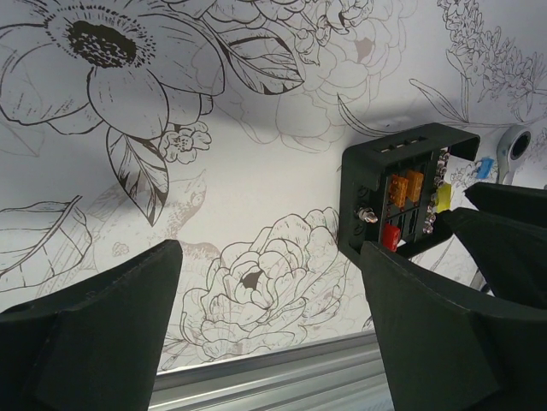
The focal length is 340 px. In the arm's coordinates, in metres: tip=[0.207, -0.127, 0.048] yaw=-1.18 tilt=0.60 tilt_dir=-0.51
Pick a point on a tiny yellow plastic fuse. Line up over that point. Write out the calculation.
Tiny yellow plastic fuse: at (445, 190)
Spot straight below the gripper: (223, 203)
Offset right in the picture ~ 0.151 m
Offset up in the picture ~ -0.015 m (measured parallel to the ground, though from here the point appears above the landing spot)
Picture right, in the arm's axes = (cos(yaw), sin(yaw)) = (cos(-1.18), sin(-1.18)) = (0.381, -0.925)
Picture up, in the arm's axes = (-sin(yaw), cos(yaw)) = (0.925, 0.381)
Move = offset right * picture right + offset up * picture up = 0.151 * (0.381, -0.925) + (-0.015) * (0.925, 0.381) = (0.044, -0.145) m
Goal = tip + move = (0.207, -0.127) + (0.044, -0.145) = (0.251, -0.272) m
Distance to move = sqrt(0.044**2 + (-0.145)**2) = 0.152 m
Lined up to begin with (within 0.02 m)? 0.152 >= 0.02, so no
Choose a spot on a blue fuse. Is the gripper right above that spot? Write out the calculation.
Blue fuse: at (485, 164)
Spot straight below the gripper: (223, 203)
Offset right in the picture ~ 0.241 m
Offset up in the picture ~ -0.022 m (measured parallel to the ground, though from here the point appears above the landing spot)
Picture right, in the arm's axes = (cos(yaw), sin(yaw)) = (cos(-1.18), sin(-1.18)) = (0.381, -0.925)
Picture up, in the arm's axes = (-sin(yaw), cos(yaw)) = (0.925, 0.381)
Move = offset right * picture right + offset up * picture up = 0.241 * (0.381, -0.925) + (-0.022) * (0.925, 0.381) = (0.071, -0.231) m
Goal = tip + move = (0.207, -0.127) + (0.071, -0.231) = (0.278, -0.358) m
Distance to move = sqrt(0.071**2 + (-0.231)**2) = 0.242 m
Lined up (within 0.02 m)? 0.242 >= 0.02, so no
